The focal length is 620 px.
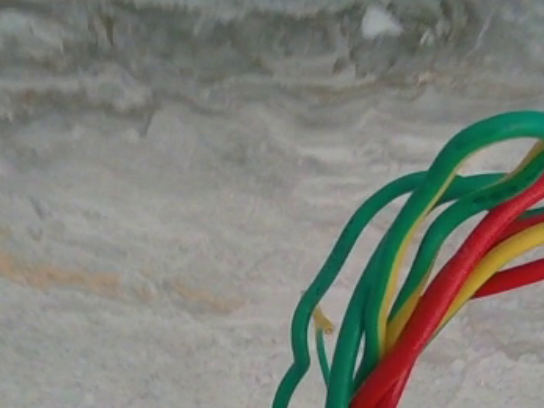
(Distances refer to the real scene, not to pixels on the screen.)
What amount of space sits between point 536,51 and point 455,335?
0.167 metres

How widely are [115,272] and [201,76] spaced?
0.330ft

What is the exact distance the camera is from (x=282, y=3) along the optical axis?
12.53 inches

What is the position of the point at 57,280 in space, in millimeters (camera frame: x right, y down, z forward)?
(-90, 32, 265)

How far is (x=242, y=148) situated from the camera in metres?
0.294

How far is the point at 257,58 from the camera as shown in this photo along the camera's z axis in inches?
12.11

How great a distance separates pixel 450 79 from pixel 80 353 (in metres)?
0.224

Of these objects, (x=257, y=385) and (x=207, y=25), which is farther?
(x=207, y=25)

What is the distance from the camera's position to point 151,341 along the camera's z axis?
26.4cm

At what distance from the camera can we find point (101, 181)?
11.00 inches

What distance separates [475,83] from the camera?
1.063ft

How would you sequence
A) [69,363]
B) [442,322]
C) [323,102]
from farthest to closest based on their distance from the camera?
[323,102] > [69,363] > [442,322]

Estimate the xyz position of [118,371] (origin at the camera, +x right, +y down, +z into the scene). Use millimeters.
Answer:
(-64, 70, 259)

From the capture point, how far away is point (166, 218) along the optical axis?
279 mm

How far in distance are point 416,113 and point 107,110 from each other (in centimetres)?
14.9

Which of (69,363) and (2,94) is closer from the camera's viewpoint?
(69,363)

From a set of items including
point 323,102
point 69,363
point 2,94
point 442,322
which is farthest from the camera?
point 323,102

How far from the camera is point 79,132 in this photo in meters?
0.284

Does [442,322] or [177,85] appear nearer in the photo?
[442,322]

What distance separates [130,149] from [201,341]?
91 mm

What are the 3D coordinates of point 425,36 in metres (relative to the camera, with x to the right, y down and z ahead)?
(0.081, -0.088, 0.326)

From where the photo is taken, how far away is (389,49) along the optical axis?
321 mm
